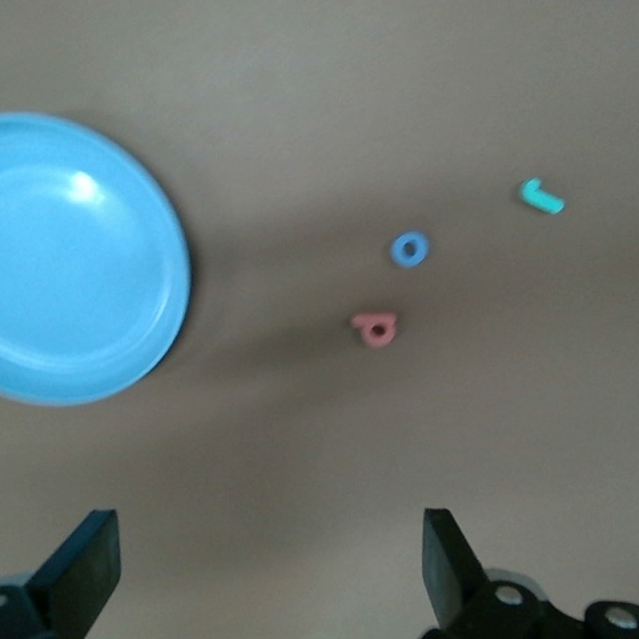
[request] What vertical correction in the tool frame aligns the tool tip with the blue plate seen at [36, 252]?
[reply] Shift 9.6 cm up.
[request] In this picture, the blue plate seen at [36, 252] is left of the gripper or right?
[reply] Looks like left.
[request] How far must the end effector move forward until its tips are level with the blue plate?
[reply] I'd say 20.3 cm.
